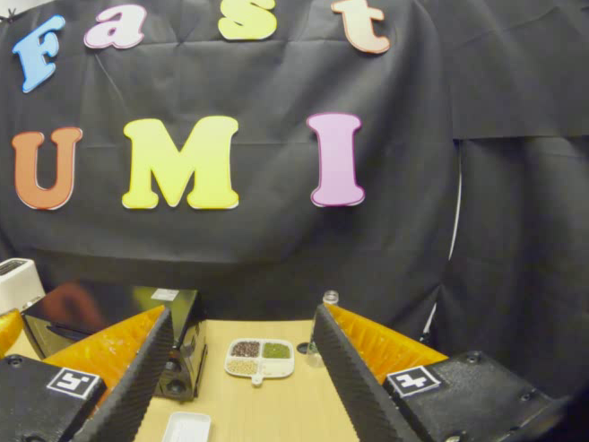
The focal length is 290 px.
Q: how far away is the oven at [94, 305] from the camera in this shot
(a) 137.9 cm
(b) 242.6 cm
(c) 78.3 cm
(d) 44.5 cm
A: (d)
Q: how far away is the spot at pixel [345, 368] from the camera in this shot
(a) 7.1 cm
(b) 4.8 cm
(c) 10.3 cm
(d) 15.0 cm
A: (c)
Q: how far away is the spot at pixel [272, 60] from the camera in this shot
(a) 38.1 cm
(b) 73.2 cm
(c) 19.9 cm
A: (b)
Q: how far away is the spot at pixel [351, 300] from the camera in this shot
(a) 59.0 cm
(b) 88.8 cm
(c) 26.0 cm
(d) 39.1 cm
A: (b)
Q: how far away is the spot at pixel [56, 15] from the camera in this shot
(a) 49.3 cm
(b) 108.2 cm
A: (a)
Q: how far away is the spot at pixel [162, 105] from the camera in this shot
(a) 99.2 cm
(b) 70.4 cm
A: (b)
